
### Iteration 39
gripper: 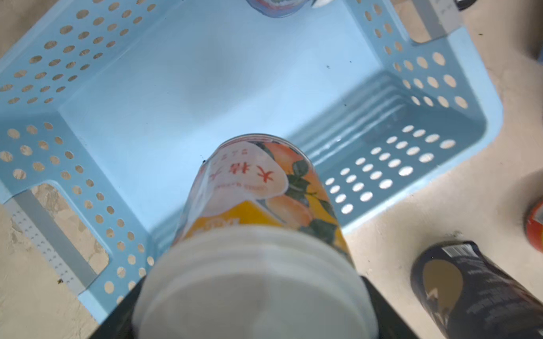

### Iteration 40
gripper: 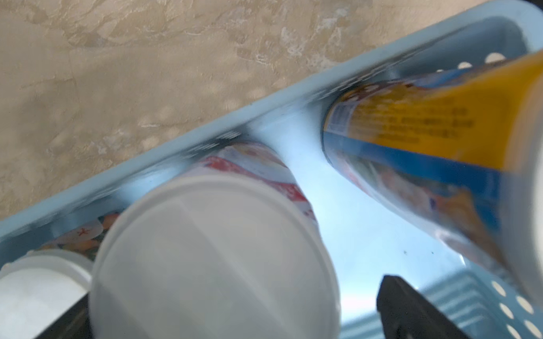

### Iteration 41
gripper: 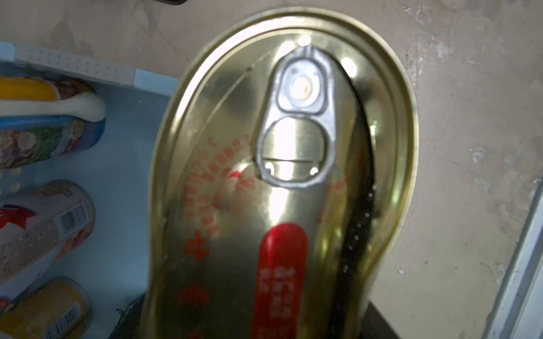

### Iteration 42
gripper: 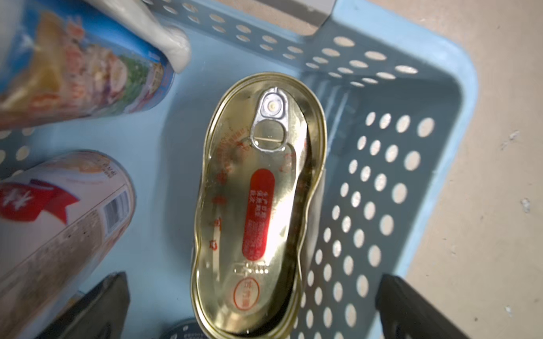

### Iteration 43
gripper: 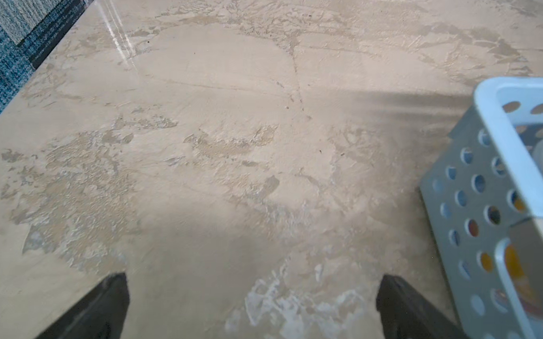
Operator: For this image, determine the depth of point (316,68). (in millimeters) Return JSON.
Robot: {"value_mm": 245}
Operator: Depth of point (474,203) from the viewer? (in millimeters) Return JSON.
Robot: {"value_mm": 130}
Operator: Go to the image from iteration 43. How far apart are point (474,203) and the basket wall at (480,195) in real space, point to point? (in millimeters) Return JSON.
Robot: {"value_mm": 6}
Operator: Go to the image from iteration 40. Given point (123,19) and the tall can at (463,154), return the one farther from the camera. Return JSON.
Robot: {"value": "point (123,19)"}
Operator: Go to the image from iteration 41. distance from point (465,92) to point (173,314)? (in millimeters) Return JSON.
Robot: {"value_mm": 255}
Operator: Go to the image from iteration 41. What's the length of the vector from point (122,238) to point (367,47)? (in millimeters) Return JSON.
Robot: {"value_mm": 269}
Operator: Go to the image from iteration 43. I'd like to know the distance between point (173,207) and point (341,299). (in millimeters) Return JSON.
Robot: {"value_mm": 114}
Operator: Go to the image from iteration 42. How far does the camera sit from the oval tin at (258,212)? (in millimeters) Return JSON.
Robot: {"value_mm": 130}
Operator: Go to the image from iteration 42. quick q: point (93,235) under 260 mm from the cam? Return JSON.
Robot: {"value": true}
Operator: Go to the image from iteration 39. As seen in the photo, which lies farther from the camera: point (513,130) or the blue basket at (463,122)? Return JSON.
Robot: {"value": "point (513,130)"}
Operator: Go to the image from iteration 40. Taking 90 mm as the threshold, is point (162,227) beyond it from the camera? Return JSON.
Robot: {"value": false}
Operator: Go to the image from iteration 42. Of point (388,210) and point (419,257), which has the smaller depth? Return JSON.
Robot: {"value": "point (388,210)"}
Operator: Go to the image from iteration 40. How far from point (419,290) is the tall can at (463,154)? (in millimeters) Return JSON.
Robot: {"value_mm": 169}
